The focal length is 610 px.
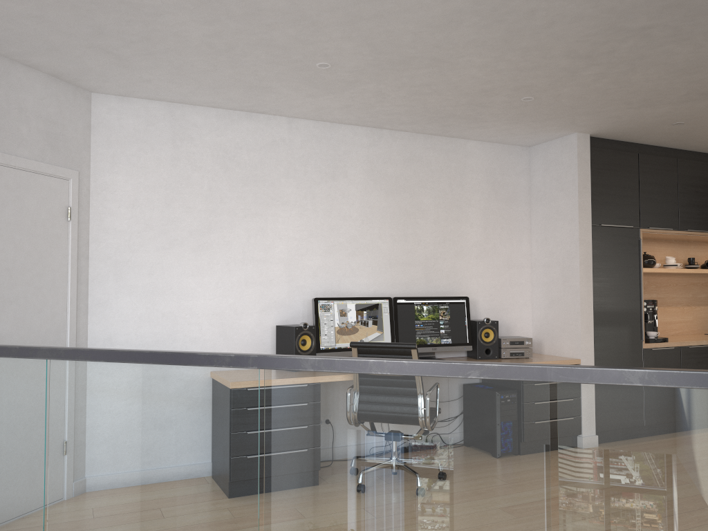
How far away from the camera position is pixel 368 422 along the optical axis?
209 cm

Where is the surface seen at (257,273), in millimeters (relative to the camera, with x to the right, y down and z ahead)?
(-733, 60, 4657)

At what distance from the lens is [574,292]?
5.30 m

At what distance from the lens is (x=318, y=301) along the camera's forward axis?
469 cm

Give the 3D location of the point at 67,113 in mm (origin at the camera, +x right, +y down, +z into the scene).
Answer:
(-1872, -996, 4004)

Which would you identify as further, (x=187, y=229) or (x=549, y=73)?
(x=187, y=229)

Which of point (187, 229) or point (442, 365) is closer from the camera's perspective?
point (442, 365)

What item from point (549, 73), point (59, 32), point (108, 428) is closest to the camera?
point (108, 428)

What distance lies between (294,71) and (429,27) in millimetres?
992

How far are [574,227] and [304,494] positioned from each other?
395cm

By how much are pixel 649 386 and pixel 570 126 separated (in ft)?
12.3

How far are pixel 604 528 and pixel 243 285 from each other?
326 centimetres

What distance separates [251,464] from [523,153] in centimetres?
445

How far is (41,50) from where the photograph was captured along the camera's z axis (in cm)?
347

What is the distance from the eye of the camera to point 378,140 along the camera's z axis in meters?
5.15

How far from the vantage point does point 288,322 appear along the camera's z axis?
15.6 ft

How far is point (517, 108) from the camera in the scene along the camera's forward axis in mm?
4614

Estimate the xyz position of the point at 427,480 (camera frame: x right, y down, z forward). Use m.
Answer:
(0.24, 0.71, 2.02)

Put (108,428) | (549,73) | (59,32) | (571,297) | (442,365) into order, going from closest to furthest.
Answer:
(442,365) < (108,428) < (59,32) < (549,73) < (571,297)

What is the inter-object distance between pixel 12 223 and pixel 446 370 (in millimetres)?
2868

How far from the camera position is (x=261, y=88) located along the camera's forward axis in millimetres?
4141

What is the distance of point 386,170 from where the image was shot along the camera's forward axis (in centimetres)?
517
